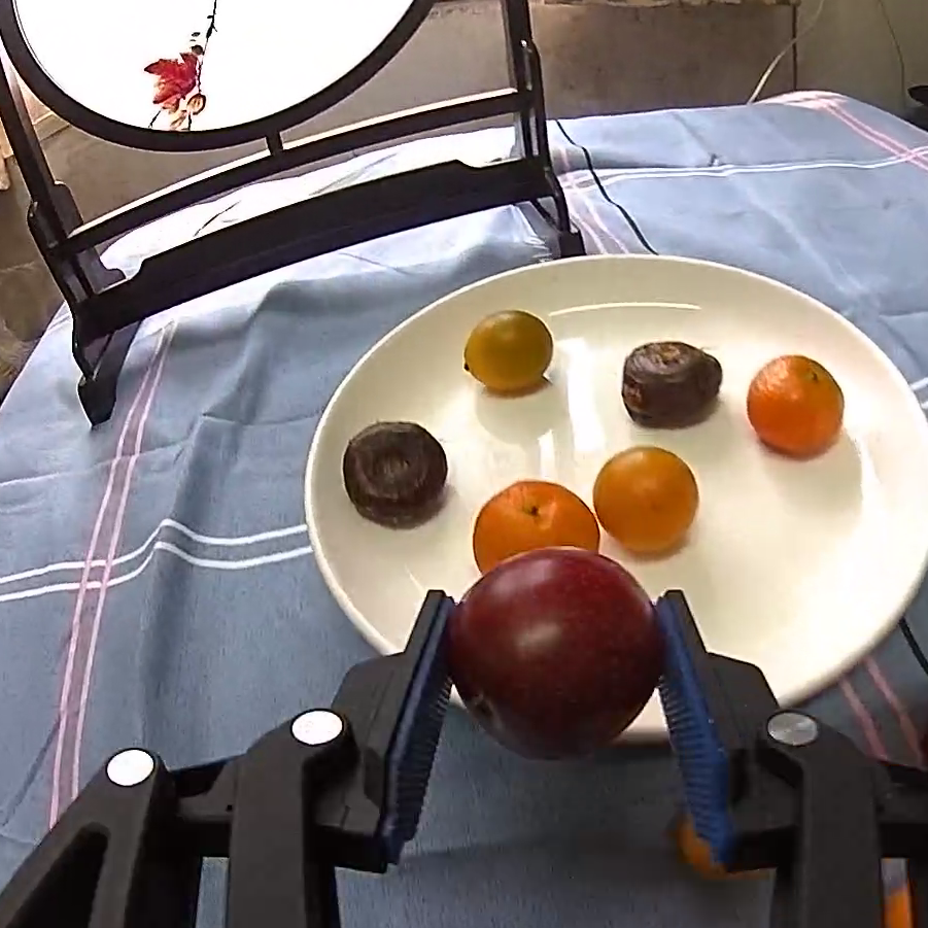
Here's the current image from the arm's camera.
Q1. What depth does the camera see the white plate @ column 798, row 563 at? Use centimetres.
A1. 22.3 centimetres.

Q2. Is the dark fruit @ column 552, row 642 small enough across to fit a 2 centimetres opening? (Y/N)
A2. N.

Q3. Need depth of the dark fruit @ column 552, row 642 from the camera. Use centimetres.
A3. 9.4 centimetres.

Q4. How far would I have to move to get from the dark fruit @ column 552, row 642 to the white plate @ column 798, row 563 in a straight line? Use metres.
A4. 0.159 metres.

